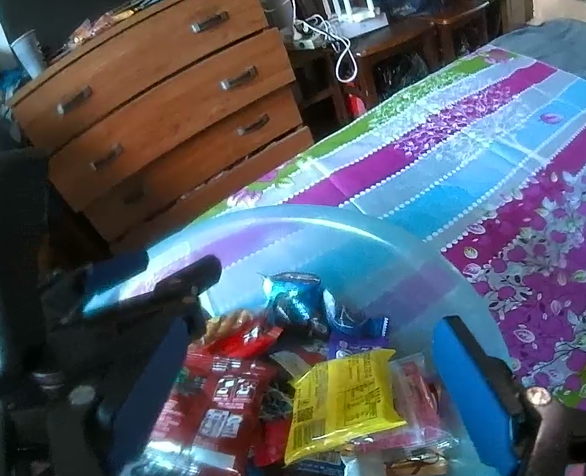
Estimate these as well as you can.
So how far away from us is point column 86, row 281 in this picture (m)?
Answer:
Estimated at 0.210 m.
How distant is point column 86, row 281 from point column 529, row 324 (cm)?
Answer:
Close to 38.4 cm.
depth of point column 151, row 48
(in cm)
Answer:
About 85.0 cm.
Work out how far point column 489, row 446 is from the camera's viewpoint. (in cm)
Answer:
Looks like 6.9 cm.
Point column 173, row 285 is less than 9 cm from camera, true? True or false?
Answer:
false
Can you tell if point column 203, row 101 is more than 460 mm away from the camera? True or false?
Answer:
true
